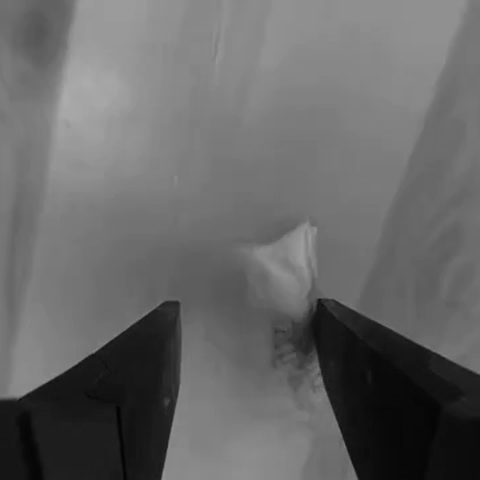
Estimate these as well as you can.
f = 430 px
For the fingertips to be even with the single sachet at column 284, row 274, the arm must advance 0.7 cm.
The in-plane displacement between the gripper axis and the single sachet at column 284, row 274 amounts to 0.8 cm right and 0.9 cm up.
